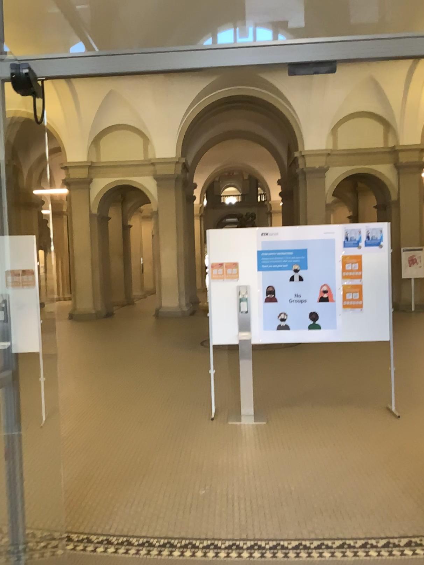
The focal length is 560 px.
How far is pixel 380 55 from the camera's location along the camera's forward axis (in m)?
2.38

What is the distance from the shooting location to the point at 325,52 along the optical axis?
238cm

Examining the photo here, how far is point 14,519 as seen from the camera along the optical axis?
196 centimetres

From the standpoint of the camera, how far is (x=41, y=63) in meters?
2.41

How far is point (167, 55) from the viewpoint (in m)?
2.36

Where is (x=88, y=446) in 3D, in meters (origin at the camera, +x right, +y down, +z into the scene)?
(-1.06, 1.41, 4.76)

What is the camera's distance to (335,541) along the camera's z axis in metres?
3.04

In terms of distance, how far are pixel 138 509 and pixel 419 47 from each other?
301 cm

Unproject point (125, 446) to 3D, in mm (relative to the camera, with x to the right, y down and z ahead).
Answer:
(-745, 1406, 4768)

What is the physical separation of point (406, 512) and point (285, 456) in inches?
47.2

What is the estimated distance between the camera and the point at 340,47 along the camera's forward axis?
2.39 m

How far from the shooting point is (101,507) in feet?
11.8

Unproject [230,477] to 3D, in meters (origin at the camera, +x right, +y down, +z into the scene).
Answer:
(0.13, 1.41, 4.04)

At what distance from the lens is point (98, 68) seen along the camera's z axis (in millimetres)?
2346

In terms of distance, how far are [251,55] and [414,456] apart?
130 inches
